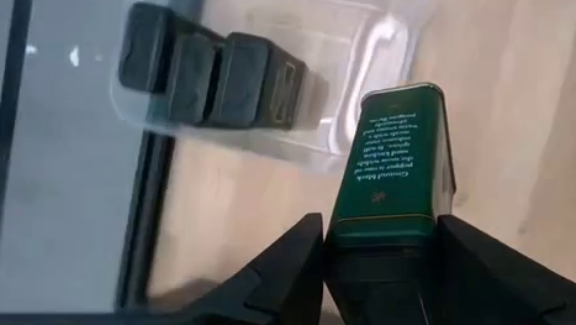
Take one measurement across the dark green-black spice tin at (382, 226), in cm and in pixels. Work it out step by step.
True size ≈ 2.6 cm
Edge pixels: (329, 226), (435, 226)
Size in pixels = 435 - 329 = 106 px
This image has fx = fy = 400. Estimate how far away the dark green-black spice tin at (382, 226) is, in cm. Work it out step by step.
Depth = focal length × true size / size in pixels = 400 × 2.6 / 106 = 9.8 cm
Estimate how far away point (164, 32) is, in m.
0.25
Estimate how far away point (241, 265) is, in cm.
34.7
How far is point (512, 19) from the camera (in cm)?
29.9
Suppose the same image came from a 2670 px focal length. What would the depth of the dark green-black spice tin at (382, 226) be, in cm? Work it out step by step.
Depth = focal length × true size / size in pixels = 2670 × 2.6 / 106 = 65.5 cm
